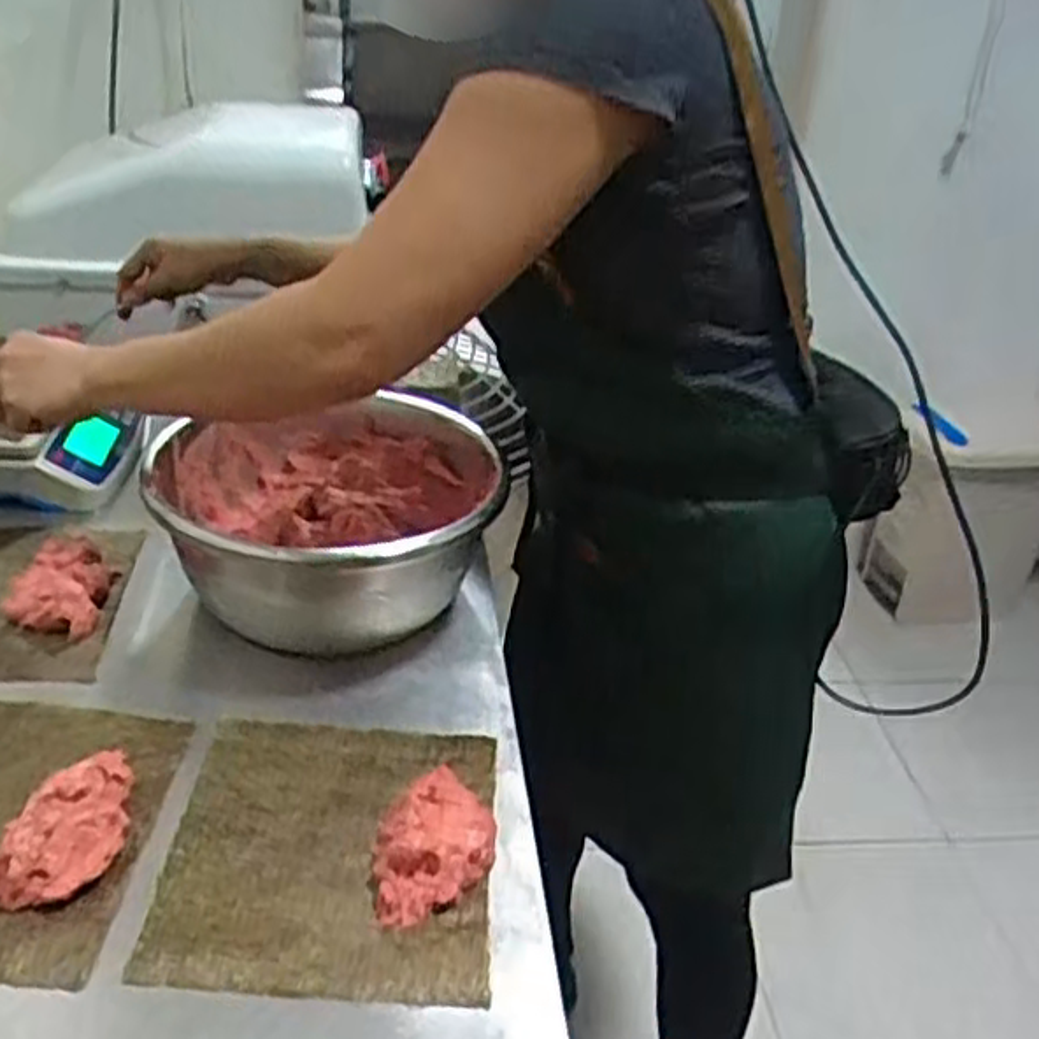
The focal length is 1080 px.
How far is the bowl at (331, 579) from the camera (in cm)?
84.9
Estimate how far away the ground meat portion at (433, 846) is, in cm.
62.6
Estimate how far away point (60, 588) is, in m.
0.81
